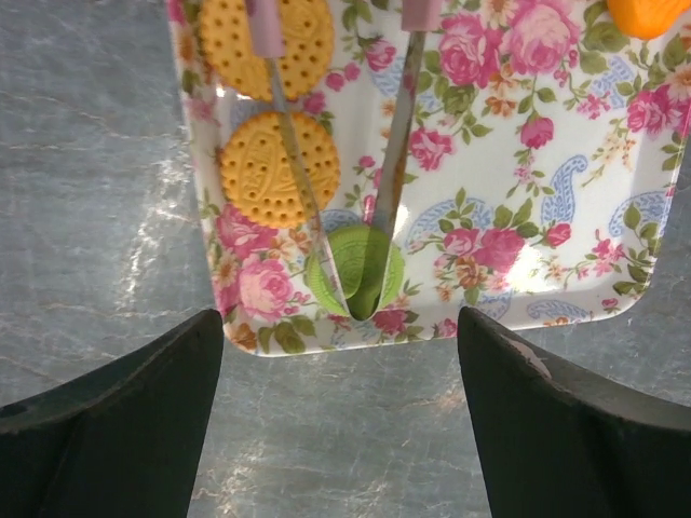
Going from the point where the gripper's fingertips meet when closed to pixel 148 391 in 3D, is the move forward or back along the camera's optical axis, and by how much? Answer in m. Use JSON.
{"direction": "back", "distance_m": 0.057}

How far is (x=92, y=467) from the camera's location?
7.2cm

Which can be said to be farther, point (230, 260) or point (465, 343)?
point (230, 260)

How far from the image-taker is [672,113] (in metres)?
0.21

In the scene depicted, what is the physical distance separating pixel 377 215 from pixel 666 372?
0.708ft

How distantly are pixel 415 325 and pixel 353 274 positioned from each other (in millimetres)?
42

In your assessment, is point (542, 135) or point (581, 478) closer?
point (581, 478)

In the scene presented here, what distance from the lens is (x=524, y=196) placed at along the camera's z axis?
21.9 centimetres

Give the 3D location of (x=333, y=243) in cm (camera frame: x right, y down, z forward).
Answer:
(-0.6, -0.7, 20.9)

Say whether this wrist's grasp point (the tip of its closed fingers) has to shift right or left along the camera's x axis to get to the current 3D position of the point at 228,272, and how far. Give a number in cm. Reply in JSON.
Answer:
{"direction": "left", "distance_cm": 4.9}

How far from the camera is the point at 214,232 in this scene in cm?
19.3

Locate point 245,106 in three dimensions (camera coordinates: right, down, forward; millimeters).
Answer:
(-40, -61, 186)

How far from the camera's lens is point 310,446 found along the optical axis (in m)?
0.27

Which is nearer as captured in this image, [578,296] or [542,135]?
[542,135]

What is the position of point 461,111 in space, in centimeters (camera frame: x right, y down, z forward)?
(4.9, -6.3, 19.9)

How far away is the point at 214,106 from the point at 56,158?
6.8cm

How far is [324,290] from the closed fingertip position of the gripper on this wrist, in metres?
0.07

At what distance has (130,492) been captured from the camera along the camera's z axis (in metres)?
0.08

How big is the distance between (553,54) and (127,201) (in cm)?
19.0

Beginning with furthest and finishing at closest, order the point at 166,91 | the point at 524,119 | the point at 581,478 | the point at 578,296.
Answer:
1. the point at 578,296
2. the point at 524,119
3. the point at 166,91
4. the point at 581,478

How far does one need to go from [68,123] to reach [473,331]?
0.559ft

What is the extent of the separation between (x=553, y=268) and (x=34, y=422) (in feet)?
0.76

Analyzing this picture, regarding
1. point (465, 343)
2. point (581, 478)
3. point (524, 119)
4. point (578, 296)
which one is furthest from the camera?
point (578, 296)

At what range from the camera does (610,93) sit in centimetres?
20.7

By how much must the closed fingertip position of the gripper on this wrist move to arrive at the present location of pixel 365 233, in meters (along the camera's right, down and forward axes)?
(0.011, -0.030, 0.060)

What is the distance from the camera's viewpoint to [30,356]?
0.715 feet

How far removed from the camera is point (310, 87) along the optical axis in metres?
0.18
